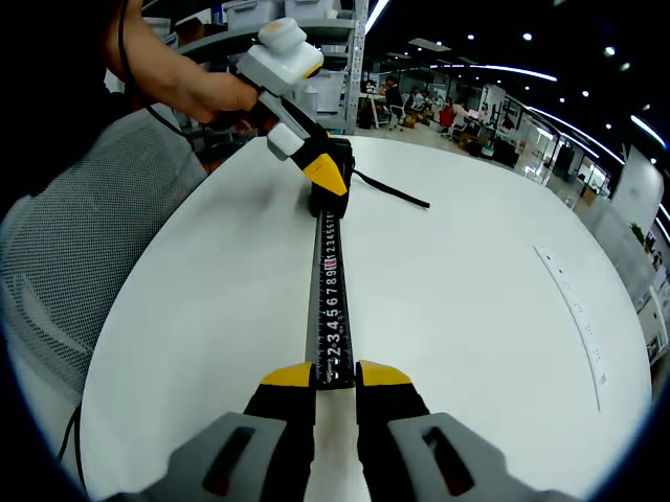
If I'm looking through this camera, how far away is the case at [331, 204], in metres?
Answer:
~0.25 m
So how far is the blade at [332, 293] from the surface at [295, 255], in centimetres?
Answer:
~8 cm
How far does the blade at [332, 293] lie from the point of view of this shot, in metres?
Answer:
~0.16 m
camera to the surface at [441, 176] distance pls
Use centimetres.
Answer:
~41 cm
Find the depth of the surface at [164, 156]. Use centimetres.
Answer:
~25 cm
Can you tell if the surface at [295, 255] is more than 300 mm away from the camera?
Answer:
No
